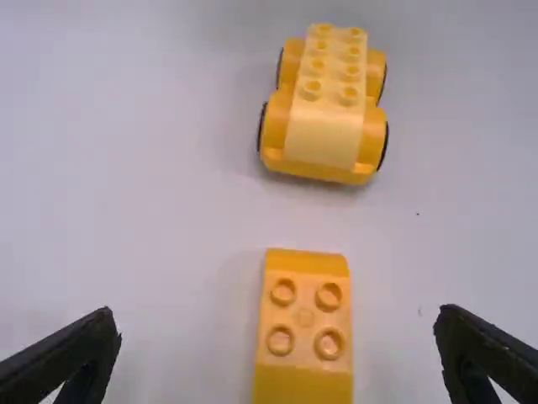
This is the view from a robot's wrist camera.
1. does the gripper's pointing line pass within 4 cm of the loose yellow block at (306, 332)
yes
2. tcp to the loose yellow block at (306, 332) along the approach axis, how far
Depth-wise, along the approach, the loose yellow block at (306, 332) lies in front of the fingers by 11 mm.
